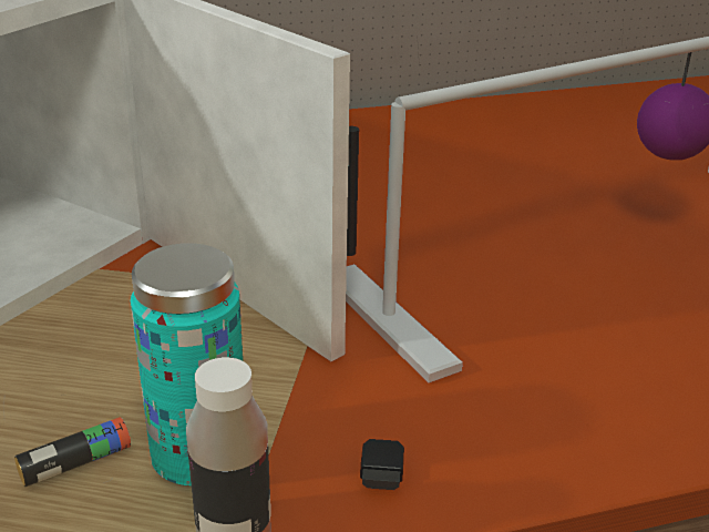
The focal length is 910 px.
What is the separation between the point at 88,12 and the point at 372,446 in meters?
0.429

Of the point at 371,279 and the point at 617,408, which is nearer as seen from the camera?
the point at 617,408

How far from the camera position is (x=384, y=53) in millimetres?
1144

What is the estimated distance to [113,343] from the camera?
2.323ft

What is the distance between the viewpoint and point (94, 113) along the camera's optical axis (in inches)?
31.49

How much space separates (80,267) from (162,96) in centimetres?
16.6

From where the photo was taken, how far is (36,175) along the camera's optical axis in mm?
888

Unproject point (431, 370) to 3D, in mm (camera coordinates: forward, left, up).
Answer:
(669, -56, -77)

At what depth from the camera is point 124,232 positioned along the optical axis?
0.828 metres

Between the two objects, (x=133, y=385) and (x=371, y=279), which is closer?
(x=133, y=385)

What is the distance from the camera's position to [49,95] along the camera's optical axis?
82.3 centimetres

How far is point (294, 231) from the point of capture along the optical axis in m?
0.666

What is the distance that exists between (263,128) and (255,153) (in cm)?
2.5

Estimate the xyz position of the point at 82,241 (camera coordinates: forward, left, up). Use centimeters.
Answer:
(81.3, 24.4, 2.2)

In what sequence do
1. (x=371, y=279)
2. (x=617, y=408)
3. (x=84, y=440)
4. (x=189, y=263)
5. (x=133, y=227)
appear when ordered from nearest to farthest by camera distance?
1. (x=189, y=263)
2. (x=84, y=440)
3. (x=617, y=408)
4. (x=371, y=279)
5. (x=133, y=227)

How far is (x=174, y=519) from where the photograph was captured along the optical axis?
55.4 cm

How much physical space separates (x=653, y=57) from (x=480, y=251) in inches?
8.81
